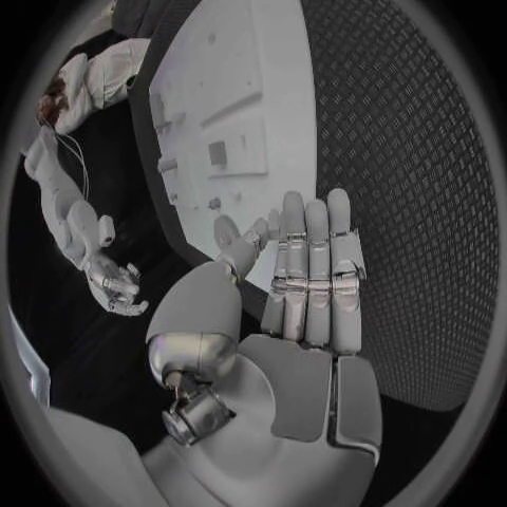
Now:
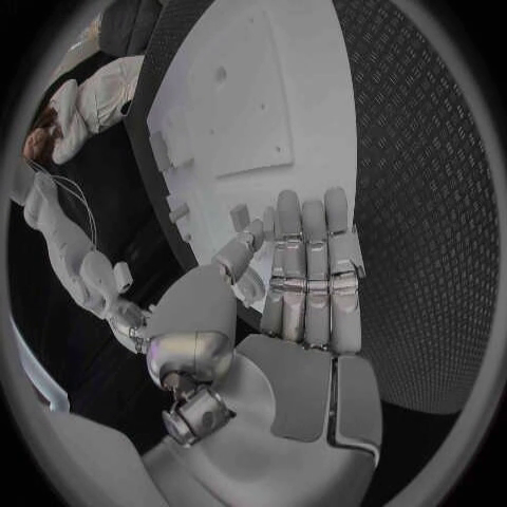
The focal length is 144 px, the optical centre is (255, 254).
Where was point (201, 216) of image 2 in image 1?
[187, 170]
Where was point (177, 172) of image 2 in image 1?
[170, 132]
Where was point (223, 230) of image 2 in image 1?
[205, 180]
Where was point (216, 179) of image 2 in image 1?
[201, 127]
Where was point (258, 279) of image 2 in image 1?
[233, 227]
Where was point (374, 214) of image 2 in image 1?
[335, 131]
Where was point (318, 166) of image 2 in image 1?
[282, 95]
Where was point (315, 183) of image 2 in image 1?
[280, 110]
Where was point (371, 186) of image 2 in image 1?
[329, 105]
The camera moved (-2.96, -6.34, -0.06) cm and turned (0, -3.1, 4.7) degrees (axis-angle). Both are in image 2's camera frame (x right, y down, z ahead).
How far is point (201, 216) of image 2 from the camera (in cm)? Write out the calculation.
Match in image 1: (187, 170)
Lens distortion: too large to triangulate
Depth by eye ≈ 25.4 cm
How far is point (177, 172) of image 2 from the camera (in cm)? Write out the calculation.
Match in image 1: (170, 132)
Lens distortion: too large to triangulate
Depth by eye ≈ 23.7 cm
